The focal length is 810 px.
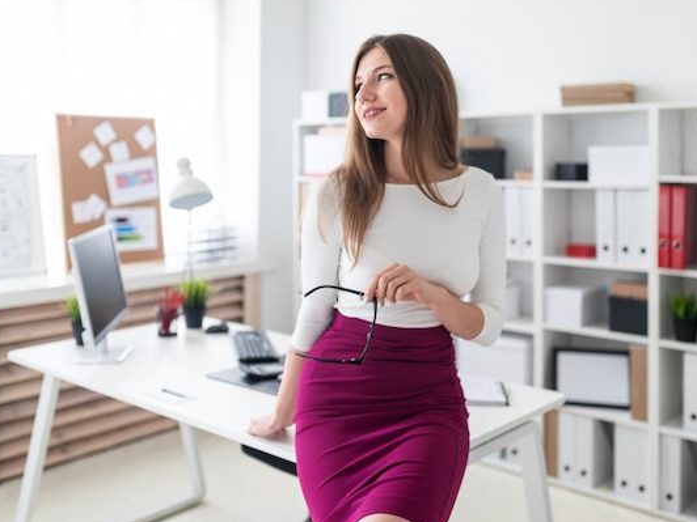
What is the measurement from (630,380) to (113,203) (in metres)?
2.46

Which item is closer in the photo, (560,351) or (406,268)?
(406,268)

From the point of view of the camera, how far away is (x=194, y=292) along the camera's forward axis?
3092mm

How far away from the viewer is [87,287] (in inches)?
101

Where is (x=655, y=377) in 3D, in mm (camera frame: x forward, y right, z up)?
(3087, 1173, -445)

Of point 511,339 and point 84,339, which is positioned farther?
point 511,339

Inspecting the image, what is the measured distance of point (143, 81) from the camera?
4.10 metres

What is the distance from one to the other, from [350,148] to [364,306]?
38cm

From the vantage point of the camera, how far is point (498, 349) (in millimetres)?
3519

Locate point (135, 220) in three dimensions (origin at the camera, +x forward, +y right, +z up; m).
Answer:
(3.99, -1.05, 0.20)

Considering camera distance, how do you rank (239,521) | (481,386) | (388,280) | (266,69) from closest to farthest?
(388,280) < (481,386) < (239,521) < (266,69)

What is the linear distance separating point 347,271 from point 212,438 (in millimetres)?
2282

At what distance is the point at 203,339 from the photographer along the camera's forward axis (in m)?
2.94

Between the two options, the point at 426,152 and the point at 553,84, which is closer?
the point at 426,152

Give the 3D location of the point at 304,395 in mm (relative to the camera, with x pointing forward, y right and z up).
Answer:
(1849, -100, -307)

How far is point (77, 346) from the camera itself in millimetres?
2806

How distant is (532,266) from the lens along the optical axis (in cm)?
371

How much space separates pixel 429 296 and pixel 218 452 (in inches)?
89.0

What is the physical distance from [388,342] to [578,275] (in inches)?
78.7

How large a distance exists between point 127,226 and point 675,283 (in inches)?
98.8

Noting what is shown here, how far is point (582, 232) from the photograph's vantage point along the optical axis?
3.53 metres

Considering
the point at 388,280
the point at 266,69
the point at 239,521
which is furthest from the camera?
the point at 266,69

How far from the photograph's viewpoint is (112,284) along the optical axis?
9.30 ft
